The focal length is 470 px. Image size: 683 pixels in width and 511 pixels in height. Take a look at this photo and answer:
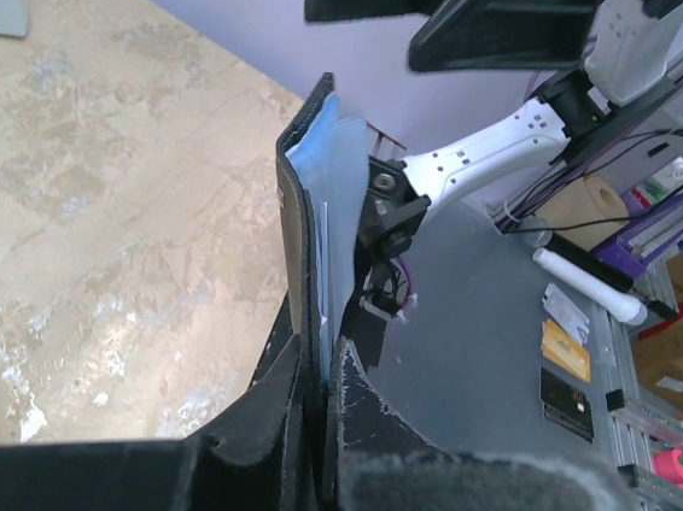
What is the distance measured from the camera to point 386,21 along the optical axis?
2.136 feet

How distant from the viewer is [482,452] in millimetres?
32

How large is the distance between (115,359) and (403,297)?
33.4 centimetres

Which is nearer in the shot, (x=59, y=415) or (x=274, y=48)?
(x=59, y=415)

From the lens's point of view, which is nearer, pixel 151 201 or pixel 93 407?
pixel 93 407

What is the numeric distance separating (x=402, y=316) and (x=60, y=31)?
1.743 feet

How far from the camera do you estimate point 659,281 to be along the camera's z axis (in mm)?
993

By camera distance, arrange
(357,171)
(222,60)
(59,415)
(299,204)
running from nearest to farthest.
(299,204), (357,171), (59,415), (222,60)

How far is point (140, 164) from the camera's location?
51.8cm

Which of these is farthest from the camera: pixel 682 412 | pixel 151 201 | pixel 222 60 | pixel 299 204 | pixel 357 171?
pixel 682 412

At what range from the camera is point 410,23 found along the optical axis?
0.646 metres

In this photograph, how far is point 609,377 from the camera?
71.6 cm

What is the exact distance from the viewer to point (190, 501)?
0.110ft

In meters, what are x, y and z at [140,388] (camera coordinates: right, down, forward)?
(-0.169, 0.113, 0.394)

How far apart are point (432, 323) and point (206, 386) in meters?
0.294

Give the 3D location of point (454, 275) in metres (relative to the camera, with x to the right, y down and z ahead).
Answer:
(0.161, 0.029, 0.667)

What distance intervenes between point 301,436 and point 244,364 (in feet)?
1.273

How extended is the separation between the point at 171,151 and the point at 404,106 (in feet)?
1.202

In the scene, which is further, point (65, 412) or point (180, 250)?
point (180, 250)

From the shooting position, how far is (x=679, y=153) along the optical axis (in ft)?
2.241

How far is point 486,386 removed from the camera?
58.1 centimetres

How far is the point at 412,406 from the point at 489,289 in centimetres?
25.5

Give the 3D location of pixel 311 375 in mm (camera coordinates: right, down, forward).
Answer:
(-7, 27, 104)
